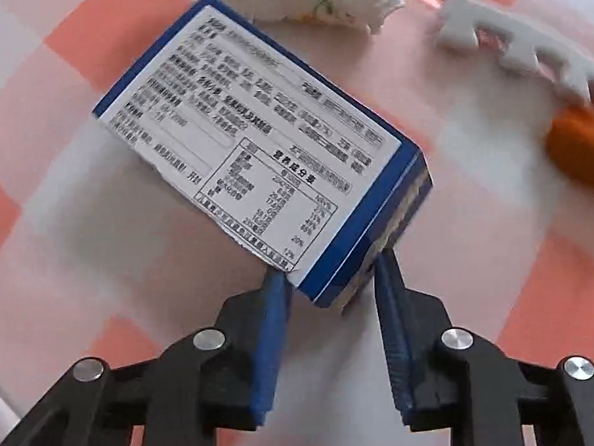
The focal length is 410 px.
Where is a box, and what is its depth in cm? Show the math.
Location: (295, 170)
Edge pixels: (211, 218), (322, 77)
Apparent size = sqrt((322 - 211)^2 + (218 - 77)^2) = 179 px
Real size: about 5.1 cm
Depth = focal length * real size / apparent size = 410 * 5.1 / 179 = 11.7 cm
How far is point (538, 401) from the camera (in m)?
0.063
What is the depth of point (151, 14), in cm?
15.2
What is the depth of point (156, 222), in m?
0.125
